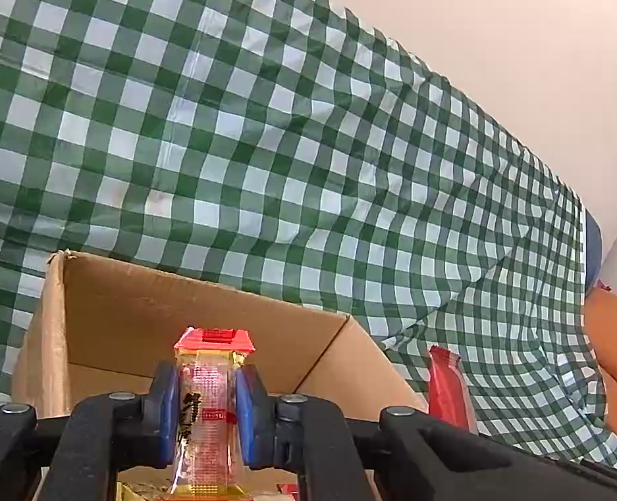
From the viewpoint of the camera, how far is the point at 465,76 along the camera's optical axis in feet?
3.06

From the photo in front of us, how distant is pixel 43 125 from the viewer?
444 millimetres

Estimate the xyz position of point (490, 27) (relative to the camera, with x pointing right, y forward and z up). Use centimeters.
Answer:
(41.0, 92.4, 46.6)

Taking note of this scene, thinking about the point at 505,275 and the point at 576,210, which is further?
the point at 576,210

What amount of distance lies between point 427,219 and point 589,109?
84.4 centimetres

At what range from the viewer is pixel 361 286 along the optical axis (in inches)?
29.60

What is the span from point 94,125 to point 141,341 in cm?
26.5

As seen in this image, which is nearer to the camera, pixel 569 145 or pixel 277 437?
pixel 277 437

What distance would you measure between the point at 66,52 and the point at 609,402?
131.5 centimetres

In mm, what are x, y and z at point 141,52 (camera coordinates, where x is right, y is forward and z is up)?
(-182, 506, 229)

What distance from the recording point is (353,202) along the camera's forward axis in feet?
2.38

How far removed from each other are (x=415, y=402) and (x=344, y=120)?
0.43 meters

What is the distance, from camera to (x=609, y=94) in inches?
50.66

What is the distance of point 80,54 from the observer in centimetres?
46.7

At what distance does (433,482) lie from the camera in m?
0.07

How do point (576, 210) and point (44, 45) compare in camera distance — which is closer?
point (44, 45)

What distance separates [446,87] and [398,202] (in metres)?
0.24

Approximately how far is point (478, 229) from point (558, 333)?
47.3 cm

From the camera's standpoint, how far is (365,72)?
27.28 inches

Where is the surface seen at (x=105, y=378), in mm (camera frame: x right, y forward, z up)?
(-161, 362, -104)

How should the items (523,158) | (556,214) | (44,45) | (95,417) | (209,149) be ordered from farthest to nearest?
(556,214) → (523,158) → (209,149) → (44,45) → (95,417)

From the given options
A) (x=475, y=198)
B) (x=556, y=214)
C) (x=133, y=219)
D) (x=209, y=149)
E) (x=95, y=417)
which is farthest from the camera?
(x=556, y=214)

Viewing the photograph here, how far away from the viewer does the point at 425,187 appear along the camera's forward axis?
813 millimetres
